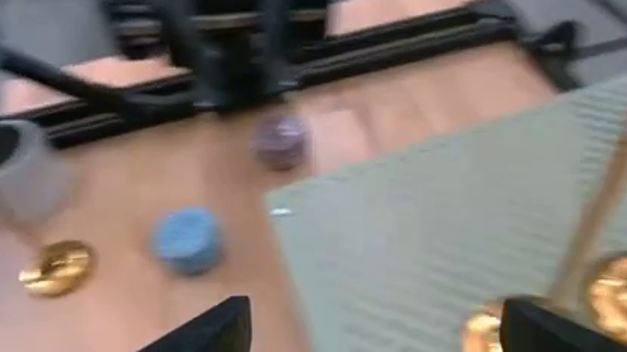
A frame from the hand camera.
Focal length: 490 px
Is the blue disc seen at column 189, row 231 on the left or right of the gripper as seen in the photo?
Going by the photo, left.

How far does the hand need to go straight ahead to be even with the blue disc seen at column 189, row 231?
Around 338 millimetres forward.

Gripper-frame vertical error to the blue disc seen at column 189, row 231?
Move the gripper 102 millimetres down.

